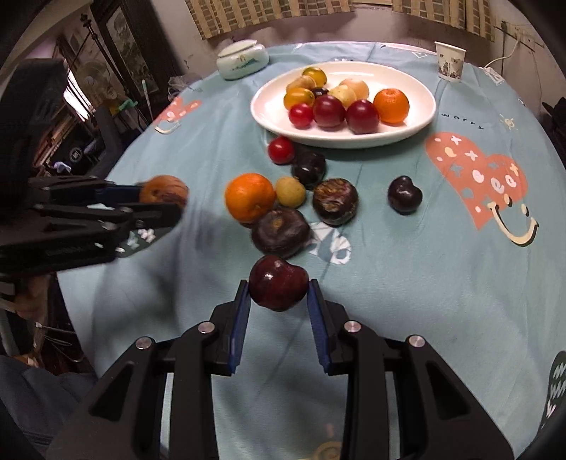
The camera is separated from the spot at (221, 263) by 18.8 cm.
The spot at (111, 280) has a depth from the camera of 21.6 cm.
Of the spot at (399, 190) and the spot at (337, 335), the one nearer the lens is the spot at (337, 335).
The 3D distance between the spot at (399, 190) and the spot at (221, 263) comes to 16.6 cm.
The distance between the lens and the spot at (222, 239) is 20.1 cm.
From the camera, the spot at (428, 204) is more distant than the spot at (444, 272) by 3.0 cm.
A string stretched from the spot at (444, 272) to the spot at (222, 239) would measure 19.7 cm.
